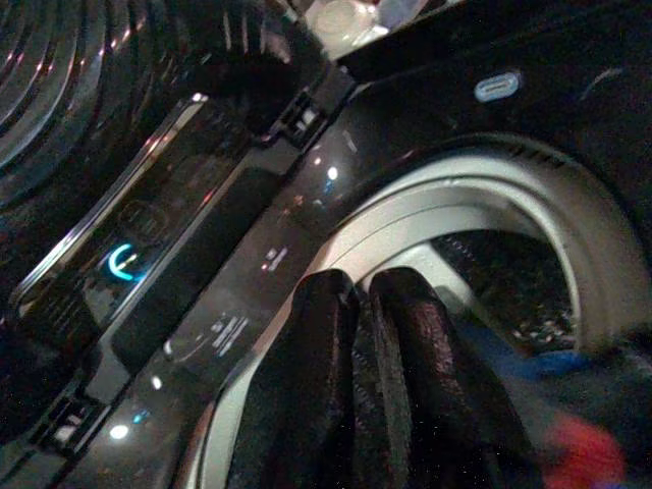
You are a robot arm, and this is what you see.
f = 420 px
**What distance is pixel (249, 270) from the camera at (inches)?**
Around 18 inches.

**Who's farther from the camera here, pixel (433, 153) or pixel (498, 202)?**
Pixel (433, 153).

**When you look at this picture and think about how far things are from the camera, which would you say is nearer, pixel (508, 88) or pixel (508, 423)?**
Pixel (508, 423).

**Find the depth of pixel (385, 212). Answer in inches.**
Around 18 inches.

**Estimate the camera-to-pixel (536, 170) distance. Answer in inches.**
Around 12 inches.

